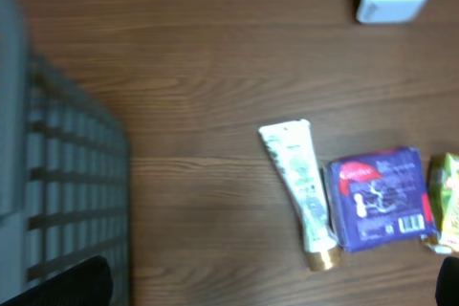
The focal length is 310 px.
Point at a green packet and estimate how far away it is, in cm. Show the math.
Location: (455, 169)
Edges: (444, 254), (458, 156)
Size in the image = sqrt((458 - 444)^2 + (254 - 156)^2) = 99 px
True size: about 13.7 cm
Distance = focal length * true size / size in the image = 310 * 13.7 / 99 = 42.9 cm
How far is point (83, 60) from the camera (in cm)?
48.3
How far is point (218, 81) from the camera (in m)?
0.482
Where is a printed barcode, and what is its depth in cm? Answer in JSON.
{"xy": [411, 222], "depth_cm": 40.8}
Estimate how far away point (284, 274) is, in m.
0.455
